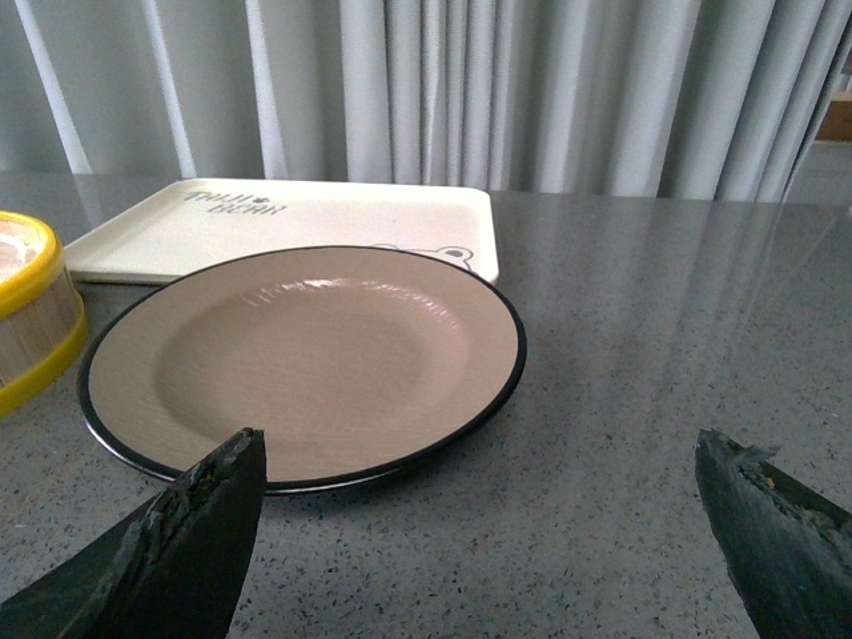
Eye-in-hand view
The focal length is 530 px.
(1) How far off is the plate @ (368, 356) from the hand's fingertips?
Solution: roughly 220 millimetres
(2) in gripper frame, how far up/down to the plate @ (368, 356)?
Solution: down: 104 millimetres
